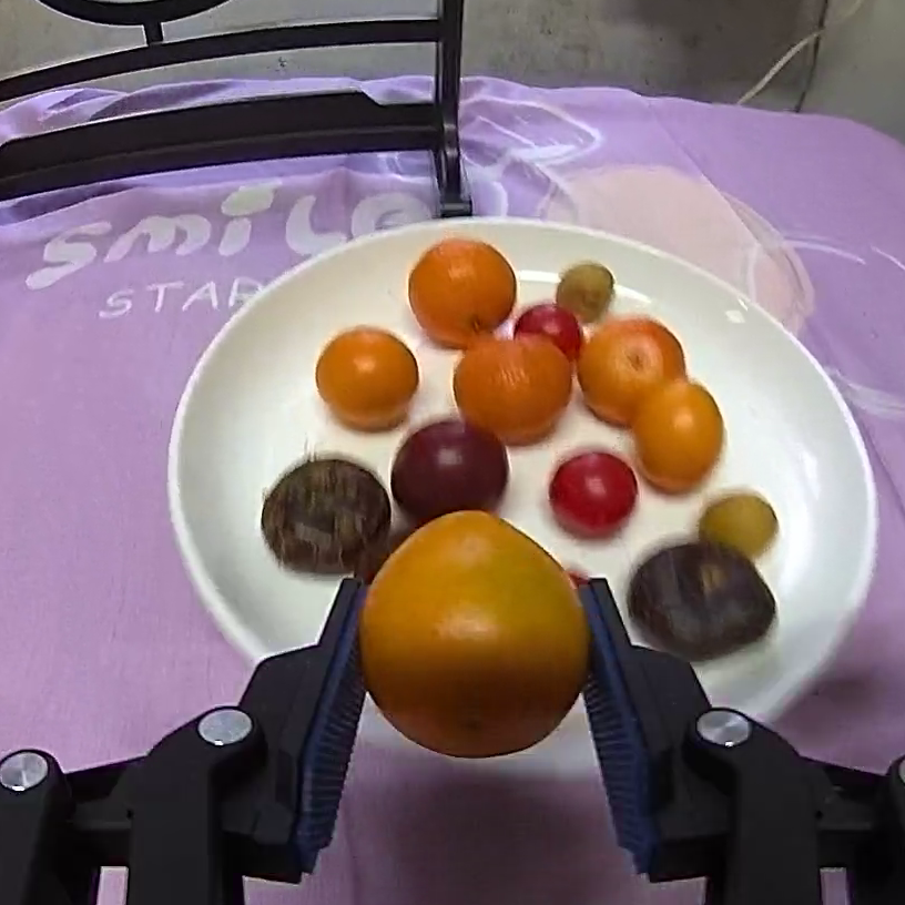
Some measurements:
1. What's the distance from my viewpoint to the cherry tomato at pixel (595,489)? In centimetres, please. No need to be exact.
22 centimetres.
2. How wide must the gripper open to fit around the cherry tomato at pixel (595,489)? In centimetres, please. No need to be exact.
3 centimetres.
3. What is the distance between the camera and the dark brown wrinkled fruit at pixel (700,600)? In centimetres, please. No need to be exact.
19 centimetres.
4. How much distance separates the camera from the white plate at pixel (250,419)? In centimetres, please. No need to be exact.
25 centimetres.
